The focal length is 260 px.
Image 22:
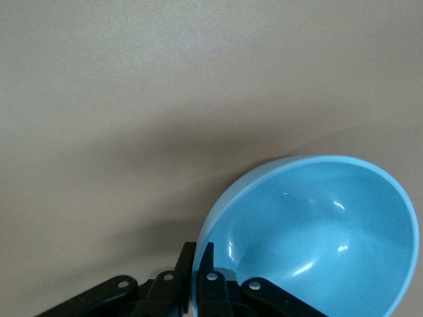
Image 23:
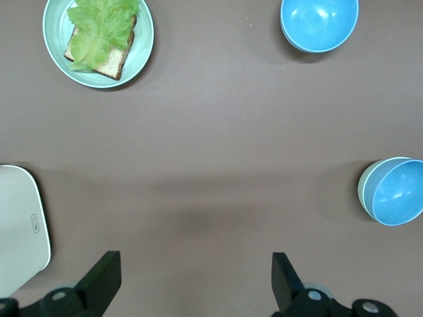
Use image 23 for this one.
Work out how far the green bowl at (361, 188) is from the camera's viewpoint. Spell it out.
Four hundred ninety-eight millimetres.
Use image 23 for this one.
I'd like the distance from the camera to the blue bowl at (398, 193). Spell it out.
Five hundred seventeen millimetres.
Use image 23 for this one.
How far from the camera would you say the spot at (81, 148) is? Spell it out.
Five hundred twelve millimetres.
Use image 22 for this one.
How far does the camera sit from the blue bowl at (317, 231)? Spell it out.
One hundred seventy-six millimetres.
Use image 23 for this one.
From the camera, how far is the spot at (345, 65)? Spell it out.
Four hundred eighty-nine millimetres.
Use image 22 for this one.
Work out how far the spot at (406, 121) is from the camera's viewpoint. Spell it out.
One hundred sixty-eight millimetres.
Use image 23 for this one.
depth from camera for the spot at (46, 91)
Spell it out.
Four hundred ninety-three millimetres.
